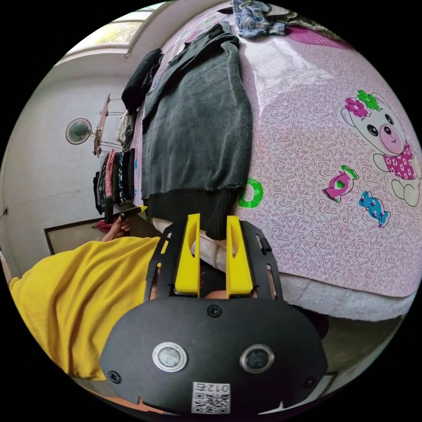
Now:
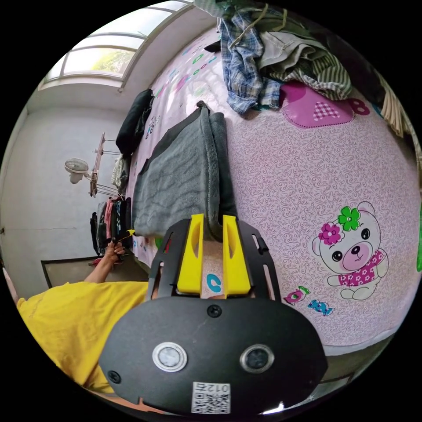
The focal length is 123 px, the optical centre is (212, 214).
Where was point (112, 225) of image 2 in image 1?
[113, 175]
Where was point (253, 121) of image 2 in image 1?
[263, 41]
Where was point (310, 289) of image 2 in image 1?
[357, 171]
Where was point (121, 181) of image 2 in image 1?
[126, 136]
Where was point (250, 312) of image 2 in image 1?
on the gripper
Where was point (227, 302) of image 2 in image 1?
on the gripper
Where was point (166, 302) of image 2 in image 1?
on the gripper
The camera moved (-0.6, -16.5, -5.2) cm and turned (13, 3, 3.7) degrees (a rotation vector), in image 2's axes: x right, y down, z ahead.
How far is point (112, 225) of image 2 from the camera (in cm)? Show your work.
In image 1: (113, 175)
Lens distortion: too large to triangulate
Depth by eye ≈ 79.0 cm
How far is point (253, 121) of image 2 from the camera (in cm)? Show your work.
In image 1: (263, 41)
Lens distortion: too large to triangulate
Depth by eye ≈ 21.2 cm
